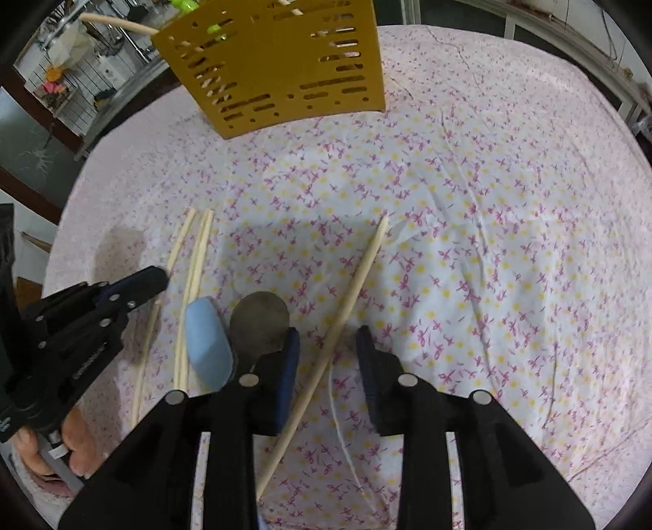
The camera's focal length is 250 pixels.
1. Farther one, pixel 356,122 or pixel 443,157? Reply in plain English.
Farther: pixel 356,122
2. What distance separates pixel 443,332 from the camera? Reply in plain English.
Close to 0.114 m.
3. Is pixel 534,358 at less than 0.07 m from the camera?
no
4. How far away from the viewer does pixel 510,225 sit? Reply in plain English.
About 0.120 m.
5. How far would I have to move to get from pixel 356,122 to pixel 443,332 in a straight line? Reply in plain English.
~0.158 m
